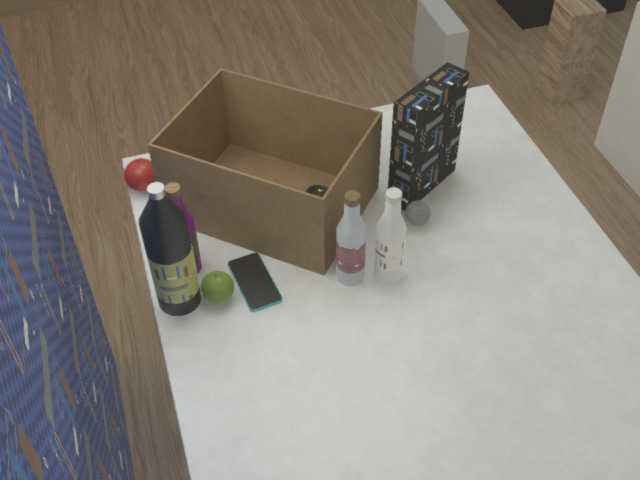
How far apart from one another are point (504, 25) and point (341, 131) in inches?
92.18

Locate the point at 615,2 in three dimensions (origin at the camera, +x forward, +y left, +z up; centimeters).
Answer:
(384.5, -142.9, 114.9)

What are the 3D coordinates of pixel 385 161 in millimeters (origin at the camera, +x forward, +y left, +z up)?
(1926, -159, 190)

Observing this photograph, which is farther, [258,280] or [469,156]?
[469,156]

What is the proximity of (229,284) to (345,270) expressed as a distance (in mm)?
237

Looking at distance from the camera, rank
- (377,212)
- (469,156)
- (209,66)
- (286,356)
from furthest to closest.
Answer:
(209,66), (469,156), (377,212), (286,356)

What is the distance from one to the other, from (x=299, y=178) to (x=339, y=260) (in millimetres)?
340

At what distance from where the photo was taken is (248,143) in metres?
1.944

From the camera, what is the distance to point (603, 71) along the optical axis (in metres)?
3.551

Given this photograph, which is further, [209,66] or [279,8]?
[279,8]

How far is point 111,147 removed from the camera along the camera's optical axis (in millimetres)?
3225

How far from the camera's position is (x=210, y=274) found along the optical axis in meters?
1.600

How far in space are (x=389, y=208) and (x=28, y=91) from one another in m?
2.499

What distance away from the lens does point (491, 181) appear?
187.2 cm

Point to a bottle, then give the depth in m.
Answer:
(169, 253), 1.472 m

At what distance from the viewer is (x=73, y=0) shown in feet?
13.123

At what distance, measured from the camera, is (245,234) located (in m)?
1.697

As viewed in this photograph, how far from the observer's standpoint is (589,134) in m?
3.247
